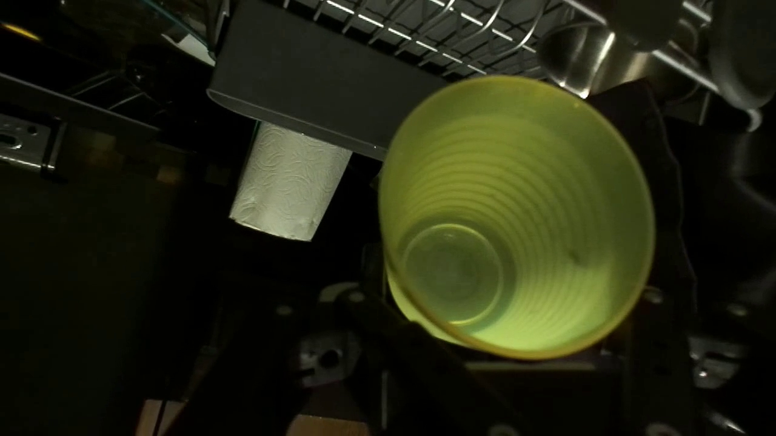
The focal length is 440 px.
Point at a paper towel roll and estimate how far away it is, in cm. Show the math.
Pixel: (294, 165)
Opposite edges: (244, 169), (330, 199)
Size in pixels = √((330 - 244)² + (199 - 169)²) = 91 px
True size ≈ 13.0 cm
Distance = focal length × true size / size in pixels = 440 × 13.0 / 91 = 62.9 cm
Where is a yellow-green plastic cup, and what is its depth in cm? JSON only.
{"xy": [518, 217], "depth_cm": 18.8}
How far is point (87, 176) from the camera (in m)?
1.316
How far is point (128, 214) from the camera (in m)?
1.360
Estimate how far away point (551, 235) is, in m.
0.176
